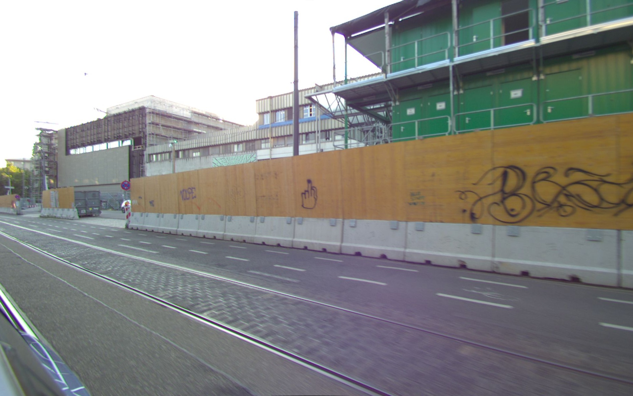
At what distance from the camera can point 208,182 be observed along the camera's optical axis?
564 inches

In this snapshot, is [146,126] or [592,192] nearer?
[592,192]

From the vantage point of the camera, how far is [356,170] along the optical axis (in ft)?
30.6

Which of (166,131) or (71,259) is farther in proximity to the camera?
(166,131)

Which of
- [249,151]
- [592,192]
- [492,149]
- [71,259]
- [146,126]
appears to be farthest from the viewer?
[146,126]

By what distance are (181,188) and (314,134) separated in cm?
2929

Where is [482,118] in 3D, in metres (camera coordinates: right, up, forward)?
(6.13, 2.73, 11.77)

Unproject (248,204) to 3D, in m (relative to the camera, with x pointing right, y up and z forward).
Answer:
(-2.43, -0.29, 12.64)

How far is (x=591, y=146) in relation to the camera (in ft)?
19.9

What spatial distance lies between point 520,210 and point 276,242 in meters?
7.32

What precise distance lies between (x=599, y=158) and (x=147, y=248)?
40.7 feet

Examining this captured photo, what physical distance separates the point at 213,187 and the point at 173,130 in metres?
60.1

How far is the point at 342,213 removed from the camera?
9.72 m

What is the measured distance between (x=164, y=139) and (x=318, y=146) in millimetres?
39434

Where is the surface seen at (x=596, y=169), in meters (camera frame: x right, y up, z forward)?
(5.21, 0.48, 6.03)

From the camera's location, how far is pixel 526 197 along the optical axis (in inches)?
265

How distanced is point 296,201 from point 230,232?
3843 millimetres

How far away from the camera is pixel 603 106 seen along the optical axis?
991 cm

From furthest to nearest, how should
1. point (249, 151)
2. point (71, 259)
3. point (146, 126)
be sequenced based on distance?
point (146, 126) > point (249, 151) > point (71, 259)

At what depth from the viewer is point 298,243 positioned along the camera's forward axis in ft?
35.3

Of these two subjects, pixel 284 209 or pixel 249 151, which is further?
pixel 249 151

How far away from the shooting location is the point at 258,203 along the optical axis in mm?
12229

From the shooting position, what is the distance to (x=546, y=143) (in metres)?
6.48
